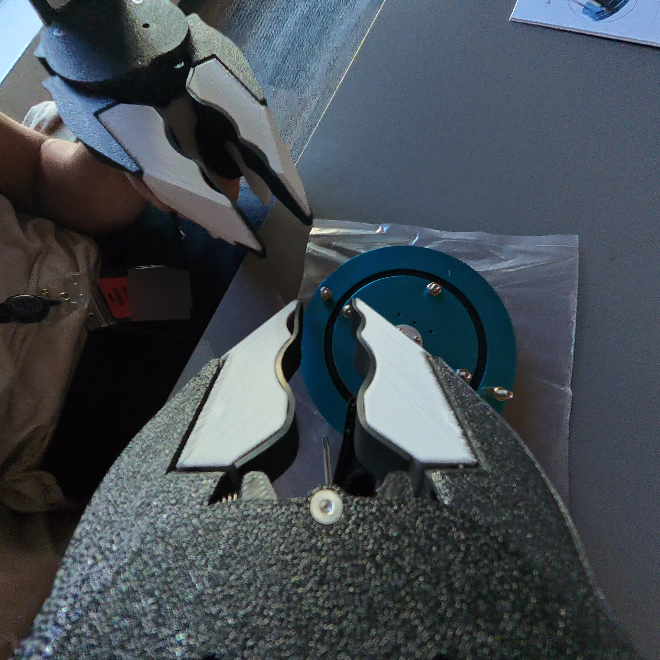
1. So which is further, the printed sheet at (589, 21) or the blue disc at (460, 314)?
The printed sheet
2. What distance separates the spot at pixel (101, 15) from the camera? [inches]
5.6 in
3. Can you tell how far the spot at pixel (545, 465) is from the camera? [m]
0.161 m
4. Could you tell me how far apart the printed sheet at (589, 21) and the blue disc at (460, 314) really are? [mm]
258 mm
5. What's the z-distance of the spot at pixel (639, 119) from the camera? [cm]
19.2 cm
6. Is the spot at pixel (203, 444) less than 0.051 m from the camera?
No
